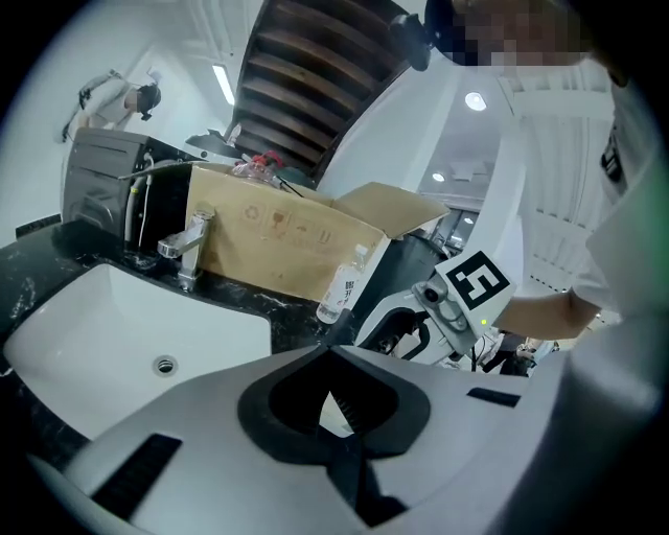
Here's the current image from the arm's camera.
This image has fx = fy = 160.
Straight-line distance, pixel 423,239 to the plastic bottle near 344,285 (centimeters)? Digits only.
75.3

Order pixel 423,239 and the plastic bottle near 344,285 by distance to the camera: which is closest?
plastic bottle near 344,285

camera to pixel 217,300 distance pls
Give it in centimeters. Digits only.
30.3

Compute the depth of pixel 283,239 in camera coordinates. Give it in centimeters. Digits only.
37.3

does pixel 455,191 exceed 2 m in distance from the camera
Yep

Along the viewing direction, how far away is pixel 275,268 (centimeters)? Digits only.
40.8

